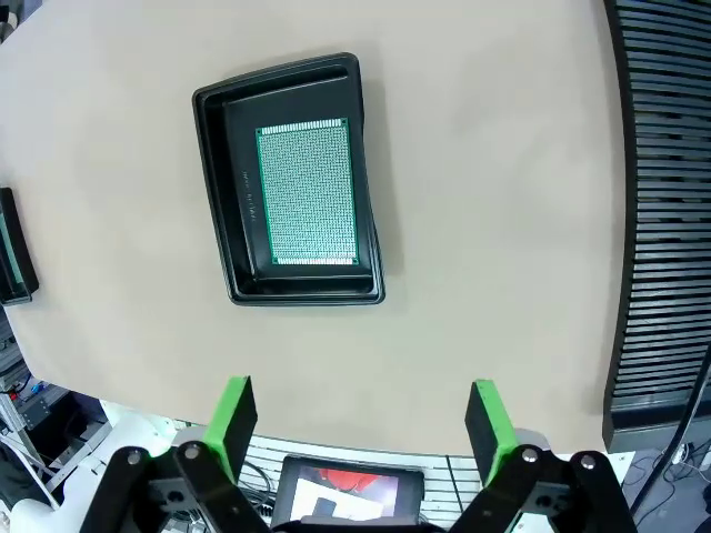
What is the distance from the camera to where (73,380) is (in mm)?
540

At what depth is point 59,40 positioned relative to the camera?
1.049 feet

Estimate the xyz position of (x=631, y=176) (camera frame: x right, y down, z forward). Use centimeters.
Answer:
(20.5, -7.5, 23.8)

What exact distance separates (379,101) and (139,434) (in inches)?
30.63

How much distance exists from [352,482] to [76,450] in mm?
2539

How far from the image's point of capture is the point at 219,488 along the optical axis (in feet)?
0.261

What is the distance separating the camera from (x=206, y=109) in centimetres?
28.9

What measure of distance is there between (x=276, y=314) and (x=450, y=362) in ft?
0.554

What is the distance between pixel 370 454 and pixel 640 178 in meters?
0.548

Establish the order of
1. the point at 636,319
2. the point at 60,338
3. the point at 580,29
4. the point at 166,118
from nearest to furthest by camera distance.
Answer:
the point at 580,29 → the point at 636,319 → the point at 166,118 → the point at 60,338

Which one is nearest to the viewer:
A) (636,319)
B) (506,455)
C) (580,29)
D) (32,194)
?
(506,455)

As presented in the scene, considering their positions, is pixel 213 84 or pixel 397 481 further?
pixel 397 481

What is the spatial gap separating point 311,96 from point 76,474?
0.786 m

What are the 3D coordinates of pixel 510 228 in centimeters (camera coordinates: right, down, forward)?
(12.0, -3.8, 28.9)

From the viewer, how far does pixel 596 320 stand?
29.5 cm

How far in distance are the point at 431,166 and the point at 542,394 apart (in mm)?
232

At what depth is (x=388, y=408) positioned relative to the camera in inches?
15.04

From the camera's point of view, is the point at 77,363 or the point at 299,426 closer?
the point at 299,426

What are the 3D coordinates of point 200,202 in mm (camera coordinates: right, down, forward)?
(-145, -70, 350)

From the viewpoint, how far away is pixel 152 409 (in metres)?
0.494

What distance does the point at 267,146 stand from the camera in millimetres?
313

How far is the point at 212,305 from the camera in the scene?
390 millimetres

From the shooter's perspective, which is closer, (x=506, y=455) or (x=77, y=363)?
(x=506, y=455)
